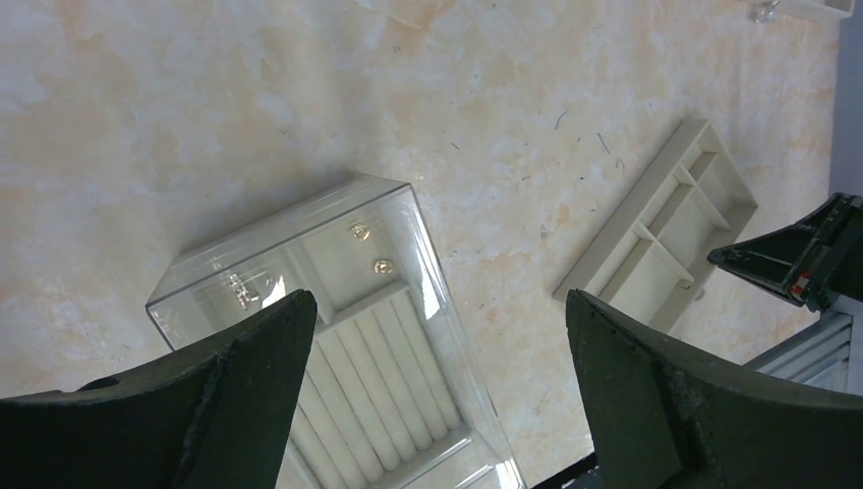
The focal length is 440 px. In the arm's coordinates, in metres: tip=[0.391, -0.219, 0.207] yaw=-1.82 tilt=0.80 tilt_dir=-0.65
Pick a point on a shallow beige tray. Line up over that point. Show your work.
Shallow beige tray: at (681, 216)
Going straight down, the gripper lands at: (341, 236)
Offset right in the image ≈ 0.359 m
Offset up in the image ≈ 0.004 m
Image right, in the arm's axes = (cos(yaw), sin(yaw)) = (cos(-1.82), sin(-1.82)) = (-0.247, -0.969)
Image up, in the arm's axes = (-sin(yaw), cos(yaw)) = (0.969, -0.247)
Move = offset right × image right + offset up × image up = 0.359 × (-0.247, -0.969) + 0.004 × (0.969, -0.247) = (-0.085, -0.349) m
Target = tip + move = (0.391, -0.219) + (-0.085, -0.349) = (0.306, -0.568) m
Length of the move = √((-0.085)² + (-0.349)²) = 0.359 m
Already lined up (within 0.02 m)? 0.359 ≥ 0.02, so no
